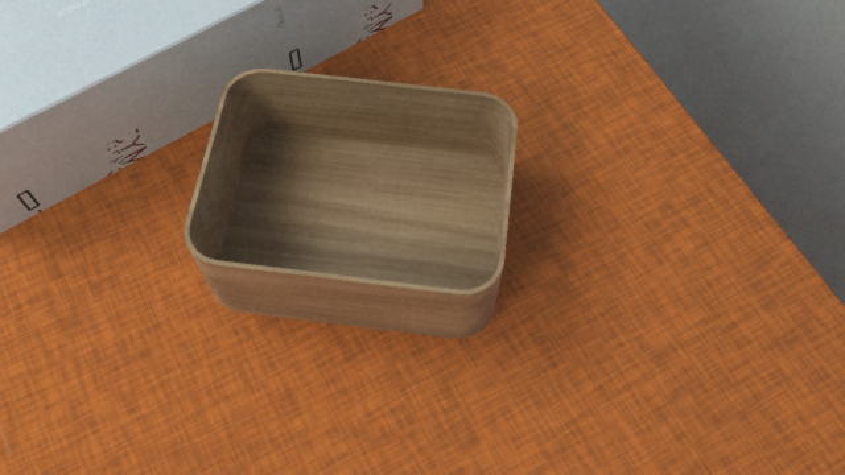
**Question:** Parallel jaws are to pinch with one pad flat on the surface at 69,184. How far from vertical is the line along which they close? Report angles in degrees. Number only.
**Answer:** 90

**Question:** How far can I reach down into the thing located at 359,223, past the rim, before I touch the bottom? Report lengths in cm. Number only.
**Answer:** 4.0

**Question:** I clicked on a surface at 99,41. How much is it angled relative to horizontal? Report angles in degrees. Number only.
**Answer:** 0

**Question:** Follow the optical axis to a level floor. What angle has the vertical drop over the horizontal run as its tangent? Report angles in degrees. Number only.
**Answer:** 63

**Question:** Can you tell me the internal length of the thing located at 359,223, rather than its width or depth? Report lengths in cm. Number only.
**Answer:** 10.3

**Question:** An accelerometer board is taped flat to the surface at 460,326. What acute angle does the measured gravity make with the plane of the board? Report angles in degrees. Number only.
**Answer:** 0

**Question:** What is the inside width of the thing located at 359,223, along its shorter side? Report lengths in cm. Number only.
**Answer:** 7.6

